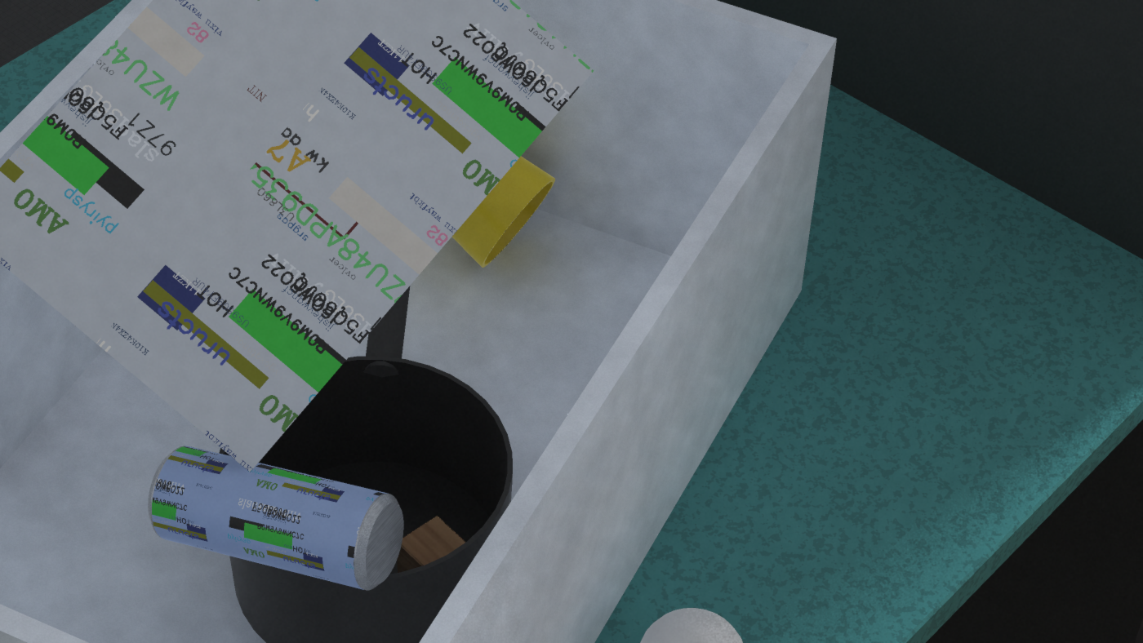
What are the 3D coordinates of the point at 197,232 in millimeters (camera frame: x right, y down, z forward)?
(-205, -49, 1291)

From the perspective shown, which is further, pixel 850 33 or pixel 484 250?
pixel 850 33

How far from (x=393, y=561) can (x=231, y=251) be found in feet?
0.63

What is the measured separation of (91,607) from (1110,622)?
33.83 inches

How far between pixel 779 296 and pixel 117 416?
435mm

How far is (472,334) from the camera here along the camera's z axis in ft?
5.13

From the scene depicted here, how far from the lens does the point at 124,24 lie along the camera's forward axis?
1436 millimetres

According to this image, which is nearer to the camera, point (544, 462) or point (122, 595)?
point (544, 462)

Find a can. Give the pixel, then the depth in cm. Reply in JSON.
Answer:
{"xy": [277, 517], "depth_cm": 126.1}

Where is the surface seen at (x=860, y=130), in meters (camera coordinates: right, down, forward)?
(0.210, -0.139, 1.721)

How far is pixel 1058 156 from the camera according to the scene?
5.371 ft

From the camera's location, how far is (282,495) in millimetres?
1265

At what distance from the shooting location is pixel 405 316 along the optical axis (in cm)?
144.4

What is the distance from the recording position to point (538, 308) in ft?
5.19

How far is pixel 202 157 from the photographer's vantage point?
4.254ft

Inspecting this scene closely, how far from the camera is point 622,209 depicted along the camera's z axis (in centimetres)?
161.1

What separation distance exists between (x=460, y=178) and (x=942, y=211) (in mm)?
474

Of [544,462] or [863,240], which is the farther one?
[863,240]
